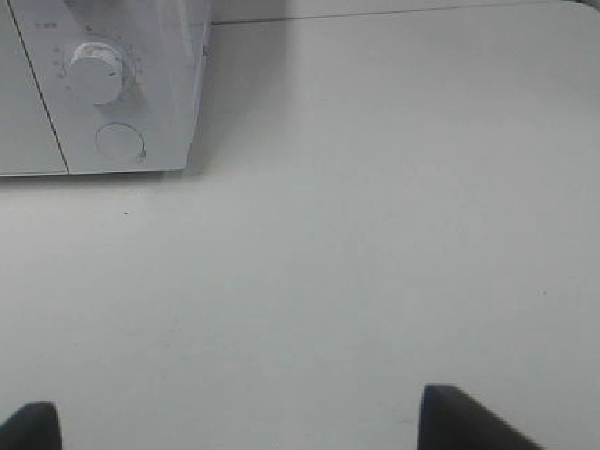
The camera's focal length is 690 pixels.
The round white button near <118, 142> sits 19.8 in from the camera.
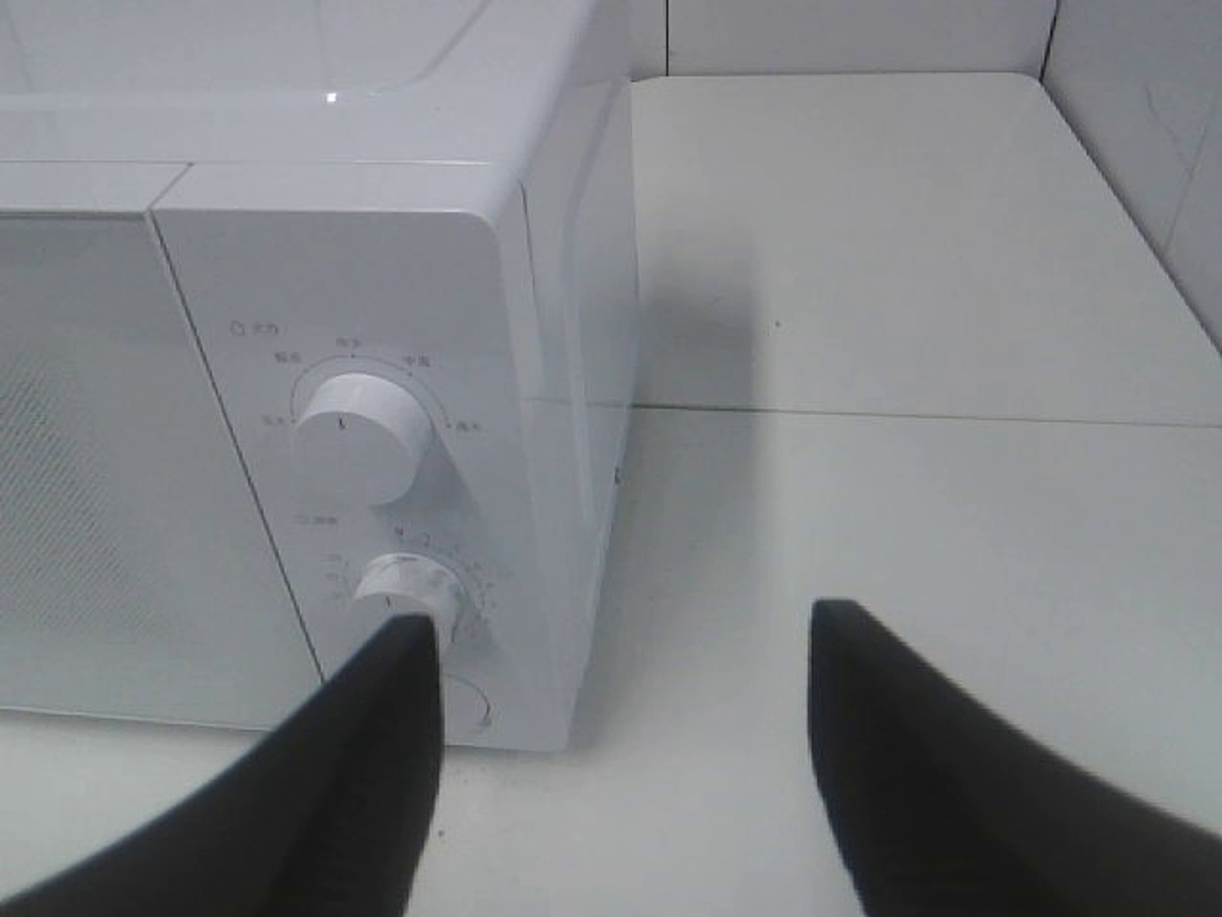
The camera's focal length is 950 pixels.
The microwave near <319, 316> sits 10.3 in from the camera.
